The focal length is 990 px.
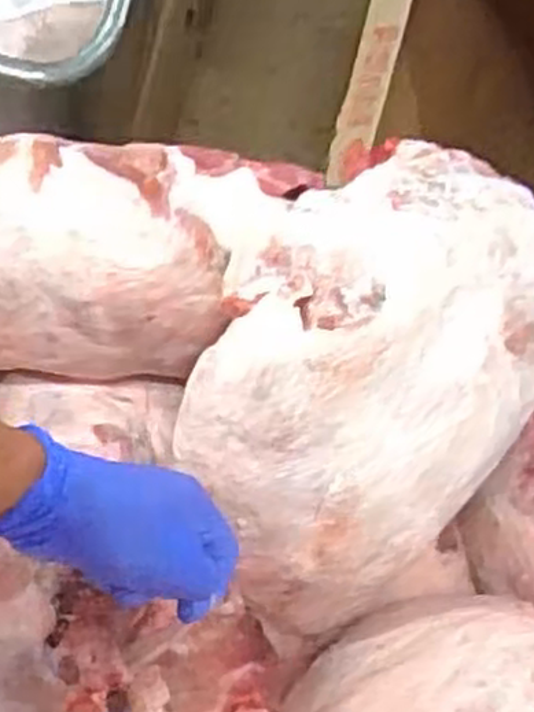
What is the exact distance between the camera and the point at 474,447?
615 mm

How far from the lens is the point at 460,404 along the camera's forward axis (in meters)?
0.604

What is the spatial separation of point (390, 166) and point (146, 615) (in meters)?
0.324

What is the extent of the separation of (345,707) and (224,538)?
0.130 metres

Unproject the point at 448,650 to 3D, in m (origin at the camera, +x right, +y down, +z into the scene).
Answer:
(0.109, 0.178, 0.589)

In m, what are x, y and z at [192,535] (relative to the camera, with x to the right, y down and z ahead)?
(-0.039, 0.096, 0.519)

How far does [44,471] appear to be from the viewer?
1.474ft

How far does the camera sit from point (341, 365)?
1.902 ft

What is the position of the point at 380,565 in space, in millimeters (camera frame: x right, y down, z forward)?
(72, 134, 625)

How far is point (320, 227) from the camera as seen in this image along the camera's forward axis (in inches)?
24.40

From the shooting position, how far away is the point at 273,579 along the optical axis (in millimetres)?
620

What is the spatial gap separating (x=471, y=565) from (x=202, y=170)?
13.77 inches

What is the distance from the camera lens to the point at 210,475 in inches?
23.28

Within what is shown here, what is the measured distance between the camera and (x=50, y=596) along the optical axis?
53.7cm

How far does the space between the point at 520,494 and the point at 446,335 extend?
18.7 cm

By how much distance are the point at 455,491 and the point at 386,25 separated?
0.526m

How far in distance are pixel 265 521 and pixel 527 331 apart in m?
0.200

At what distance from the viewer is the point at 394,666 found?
23.23 inches
